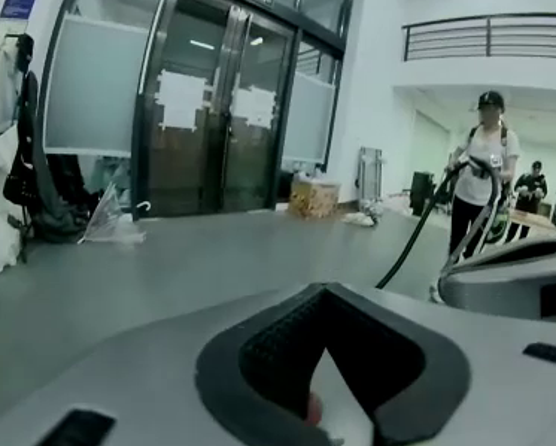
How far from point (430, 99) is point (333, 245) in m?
4.090

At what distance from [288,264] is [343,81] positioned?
2.703m

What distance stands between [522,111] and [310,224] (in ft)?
14.149

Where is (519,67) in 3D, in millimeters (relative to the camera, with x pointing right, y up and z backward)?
(3194, 1948, -1453)

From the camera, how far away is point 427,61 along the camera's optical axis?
2.541 m

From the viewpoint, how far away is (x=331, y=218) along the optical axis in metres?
3.023

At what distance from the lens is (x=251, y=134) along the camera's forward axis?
252.0 centimetres

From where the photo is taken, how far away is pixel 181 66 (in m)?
1.838

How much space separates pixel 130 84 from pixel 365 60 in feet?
10.089

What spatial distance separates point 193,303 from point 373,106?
11.462 ft

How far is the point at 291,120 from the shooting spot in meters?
2.733

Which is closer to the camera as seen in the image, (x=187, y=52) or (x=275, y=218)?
(x=187, y=52)

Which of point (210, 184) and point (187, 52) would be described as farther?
point (210, 184)

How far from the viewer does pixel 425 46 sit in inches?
99.69

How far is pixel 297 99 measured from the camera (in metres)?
2.652

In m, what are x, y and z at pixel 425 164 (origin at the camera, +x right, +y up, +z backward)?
(3.876, 1.430, -4.973)

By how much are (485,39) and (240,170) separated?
4.123 meters

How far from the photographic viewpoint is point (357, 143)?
123.02 inches

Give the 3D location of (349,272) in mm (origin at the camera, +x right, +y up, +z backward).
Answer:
(572, -420, -1806)

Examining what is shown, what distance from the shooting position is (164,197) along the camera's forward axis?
2305mm
